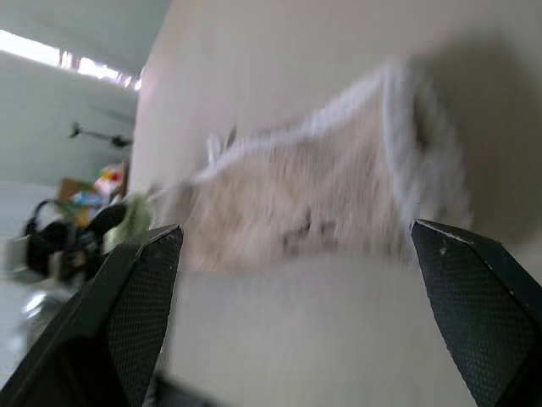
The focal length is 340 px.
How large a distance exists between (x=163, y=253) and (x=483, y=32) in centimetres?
16.2

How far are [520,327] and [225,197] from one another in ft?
0.872

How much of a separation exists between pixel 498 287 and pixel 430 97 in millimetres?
109

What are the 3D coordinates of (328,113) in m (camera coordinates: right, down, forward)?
(0.038, -0.056, 0.208)

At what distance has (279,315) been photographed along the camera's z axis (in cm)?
24.3

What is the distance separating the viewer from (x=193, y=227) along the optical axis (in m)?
0.370

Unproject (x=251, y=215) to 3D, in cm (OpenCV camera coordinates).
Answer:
(-1.3, 1.0, 27.0)

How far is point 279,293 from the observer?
245 mm

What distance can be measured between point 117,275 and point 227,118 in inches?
12.68

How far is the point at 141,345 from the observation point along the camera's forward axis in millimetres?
69

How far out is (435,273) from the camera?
0.287ft

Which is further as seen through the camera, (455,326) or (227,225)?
(227,225)

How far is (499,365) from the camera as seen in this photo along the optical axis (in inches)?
2.50

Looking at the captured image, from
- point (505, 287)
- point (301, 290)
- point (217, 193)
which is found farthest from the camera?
point (217, 193)

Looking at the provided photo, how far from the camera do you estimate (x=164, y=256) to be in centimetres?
8.7

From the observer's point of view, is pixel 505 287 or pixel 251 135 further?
pixel 251 135

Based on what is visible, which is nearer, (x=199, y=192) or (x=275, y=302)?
(x=275, y=302)

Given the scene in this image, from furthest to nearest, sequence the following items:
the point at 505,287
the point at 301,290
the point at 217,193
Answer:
the point at 217,193
the point at 301,290
the point at 505,287

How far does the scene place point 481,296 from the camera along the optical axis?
6.9 cm

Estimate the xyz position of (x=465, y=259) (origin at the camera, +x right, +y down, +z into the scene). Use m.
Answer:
(0.044, 0.012, 0.074)

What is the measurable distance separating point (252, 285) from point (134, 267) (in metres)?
0.216

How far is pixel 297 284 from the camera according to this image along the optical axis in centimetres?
22.7

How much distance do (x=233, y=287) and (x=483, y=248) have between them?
0.252 meters
